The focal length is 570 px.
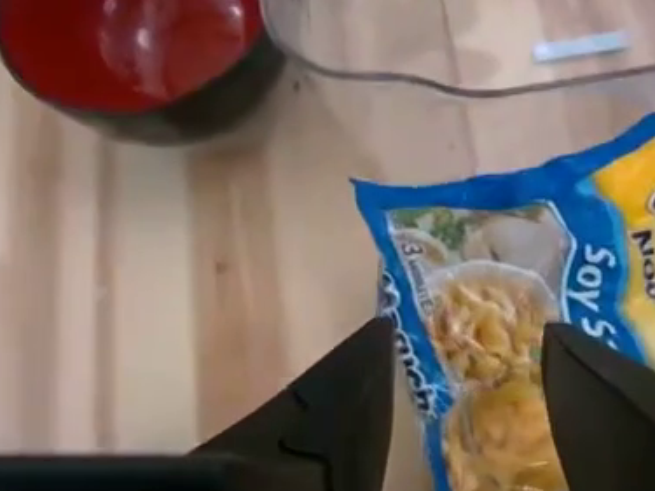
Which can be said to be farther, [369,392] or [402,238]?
[402,238]

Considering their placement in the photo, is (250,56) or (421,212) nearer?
(421,212)

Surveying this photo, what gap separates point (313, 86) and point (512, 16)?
0.338 ft

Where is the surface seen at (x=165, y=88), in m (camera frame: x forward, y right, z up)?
(0.254, -0.067, 0.067)

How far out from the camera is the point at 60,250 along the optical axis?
0.280 meters

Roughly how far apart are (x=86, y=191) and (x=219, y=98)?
0.103 meters

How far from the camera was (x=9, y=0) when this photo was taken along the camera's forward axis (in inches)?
9.43

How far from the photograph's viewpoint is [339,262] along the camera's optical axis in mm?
250

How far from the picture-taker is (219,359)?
249 millimetres

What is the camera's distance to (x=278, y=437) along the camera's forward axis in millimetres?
63

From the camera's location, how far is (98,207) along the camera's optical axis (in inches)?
11.11

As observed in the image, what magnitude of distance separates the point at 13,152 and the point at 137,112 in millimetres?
123

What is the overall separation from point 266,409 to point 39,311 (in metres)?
0.235

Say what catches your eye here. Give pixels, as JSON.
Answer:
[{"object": "blue noodle packet", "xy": [592, 266]}]

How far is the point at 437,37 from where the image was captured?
0.890 feet

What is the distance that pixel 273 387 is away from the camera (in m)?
0.241

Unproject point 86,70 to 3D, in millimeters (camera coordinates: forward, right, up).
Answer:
(246, -96, 71)

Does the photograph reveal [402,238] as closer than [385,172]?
Yes
